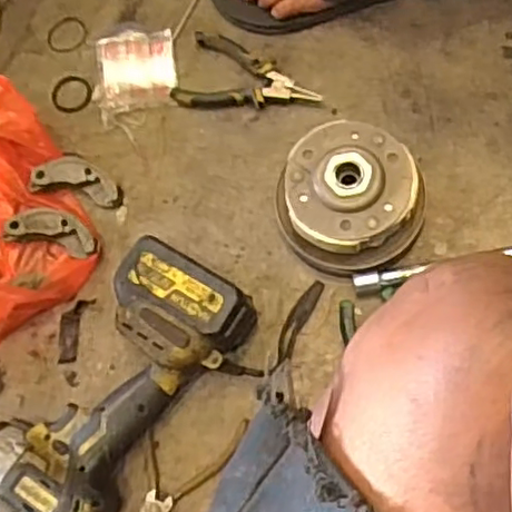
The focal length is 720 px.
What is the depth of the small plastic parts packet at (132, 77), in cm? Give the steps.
Opposite edges: (129, 28), (129, 111)
Real size parallel to the image plane: about 8.9 cm
Size in pixels = 111 - 28 = 83 px
Distance from the camera = focal length * real size / size in pixels = 720 * 8.9 / 83 = 77.2 cm
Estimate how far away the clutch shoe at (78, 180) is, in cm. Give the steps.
Opposite edges: (30, 174), (123, 196)
Real size parallel to the image plane: about 9.6 cm
Size in pixels = sqrt((123 - 30)^2 + (196 - 174)^2) = 96 px
Distance from the camera = focal length * real size / size in pixels = 720 * 9.6 / 96 = 72.0 cm
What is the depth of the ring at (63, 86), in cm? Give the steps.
Opposite edges: (50, 94), (92, 94)
Real size parallel to the image plane: about 4.5 cm
Size in pixels = 92 - 50 = 42 px
Distance from the camera = focal length * real size / size in pixels = 720 * 4.5 / 42 = 77.1 cm
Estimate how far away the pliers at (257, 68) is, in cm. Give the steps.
Opposite edges: (197, 45), (322, 96)
Real size parallel to the image plane: about 14.2 cm
Size in pixels = sqrt((322 - 197)^2 + (96 - 45)^2) = 135 px
Distance from the camera = focal length * real size / size in pixels = 720 * 14.2 / 135 = 75.7 cm
